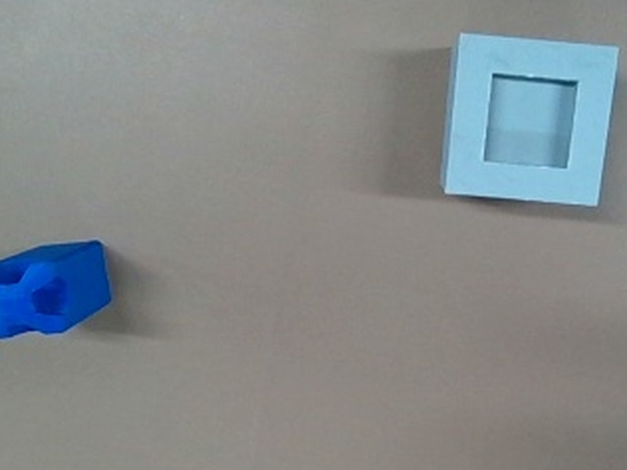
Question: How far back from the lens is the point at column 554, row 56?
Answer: 42.6 cm.

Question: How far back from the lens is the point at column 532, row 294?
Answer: 52.7 cm.

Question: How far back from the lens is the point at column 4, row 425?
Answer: 58.2 cm.

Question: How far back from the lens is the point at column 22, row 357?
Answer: 57.2 cm.

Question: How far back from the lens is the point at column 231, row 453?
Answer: 56.7 cm.

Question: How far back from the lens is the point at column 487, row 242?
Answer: 52.5 cm.

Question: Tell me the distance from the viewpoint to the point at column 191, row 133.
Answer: 53.4 cm.

